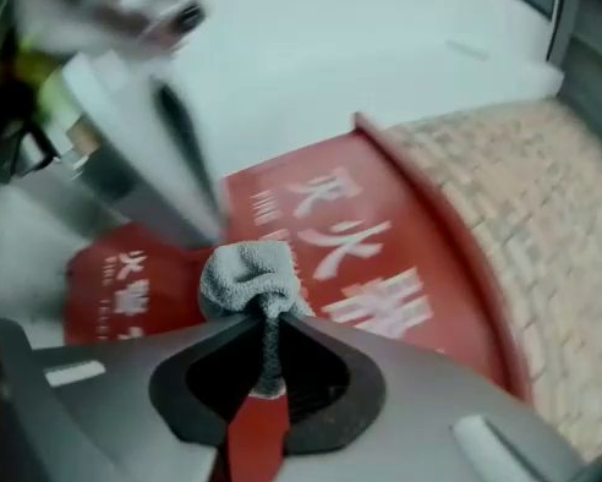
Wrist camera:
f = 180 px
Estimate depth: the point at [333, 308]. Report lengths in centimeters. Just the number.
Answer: 13.9
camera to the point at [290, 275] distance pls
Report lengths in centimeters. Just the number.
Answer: 11.7
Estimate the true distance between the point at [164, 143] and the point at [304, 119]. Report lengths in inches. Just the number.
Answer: 17.3
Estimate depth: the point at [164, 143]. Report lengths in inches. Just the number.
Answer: 2.2
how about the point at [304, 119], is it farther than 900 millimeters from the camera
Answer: No.
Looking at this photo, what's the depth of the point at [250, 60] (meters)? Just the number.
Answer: 0.344
